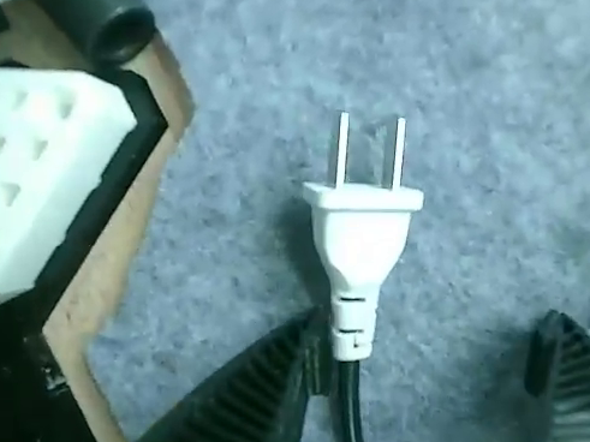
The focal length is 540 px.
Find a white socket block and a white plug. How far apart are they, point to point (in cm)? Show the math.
White socket block: at (51, 127), depth ≈ 11.1 cm
White plug: at (361, 220), depth ≈ 11.2 cm
Difference across the image ≈ 6.6 cm
Depth difference = 11.2 - 11.1 = 0.1 cm
Distance = √(difference across the image² + depth difference²) = √(6.6² + 0.1²) = 6.6 cm
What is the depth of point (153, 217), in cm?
12.5
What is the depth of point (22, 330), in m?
0.129
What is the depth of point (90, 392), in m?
0.129
